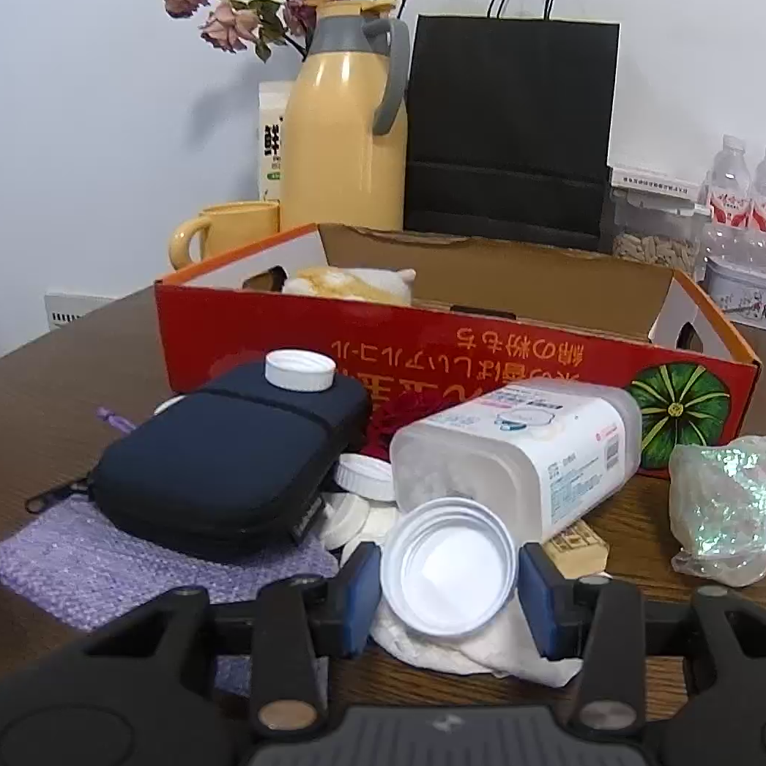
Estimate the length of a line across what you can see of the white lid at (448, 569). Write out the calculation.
Real size ≈ 3.9 cm
Edges: (446, 638), (451, 497)
Size in the image = √((451 - 446)² + (638 - 497)²) = 141 px
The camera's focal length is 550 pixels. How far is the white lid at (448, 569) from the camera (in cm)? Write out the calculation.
Distance from the camera = focal length × real size / size in the image = 550 × 3.9 / 141 = 15.2 cm
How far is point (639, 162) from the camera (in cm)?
63.7
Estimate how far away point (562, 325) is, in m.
0.463
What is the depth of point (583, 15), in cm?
55.8
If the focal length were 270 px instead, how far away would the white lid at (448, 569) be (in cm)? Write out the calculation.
Distance from the camera = focal length × real size / size in the image = 270 × 3.9 / 141 = 7.5 cm
